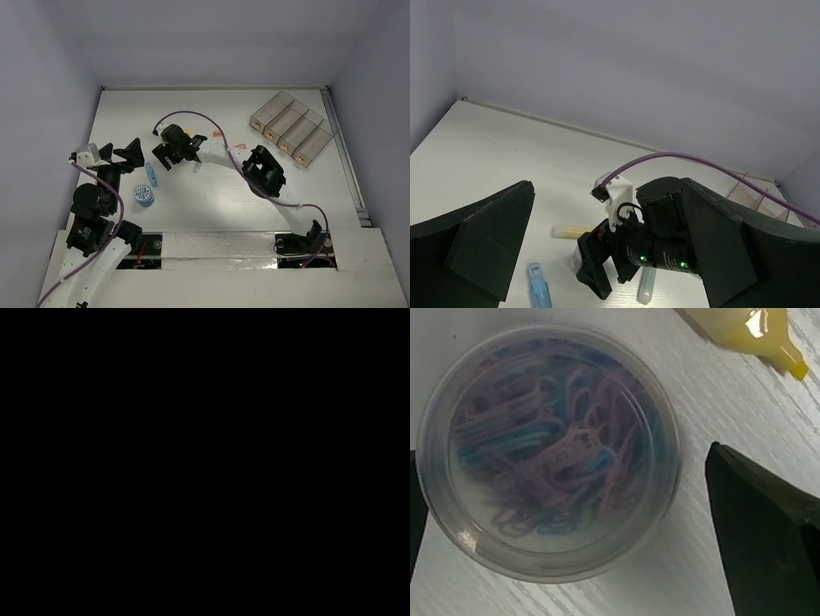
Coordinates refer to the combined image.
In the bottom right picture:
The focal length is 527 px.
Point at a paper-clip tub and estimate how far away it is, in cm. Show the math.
Location: (548, 449)
Edges: (418, 454), (678, 454)
Size in pixels = 678 - 418 = 260 px
Real size ~ 6.3 cm
Depth = focal length * real size / size in pixels = 527 * 6.3 / 260 = 12.8 cm
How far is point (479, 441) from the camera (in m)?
0.127
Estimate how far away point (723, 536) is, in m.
0.132
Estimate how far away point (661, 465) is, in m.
0.127
